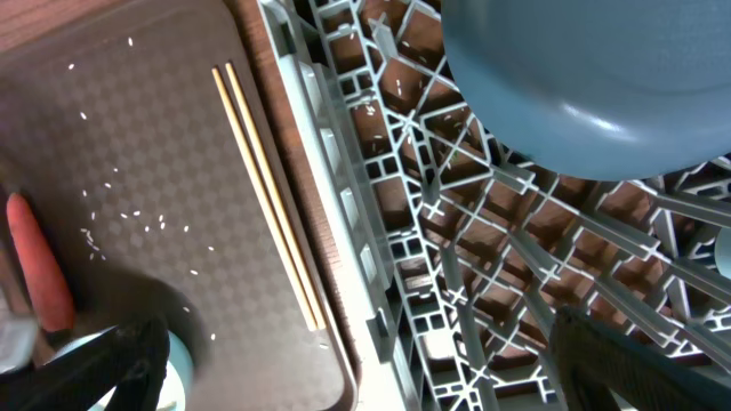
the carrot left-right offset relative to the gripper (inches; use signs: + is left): +11.6
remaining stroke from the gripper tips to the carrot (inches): 8.1
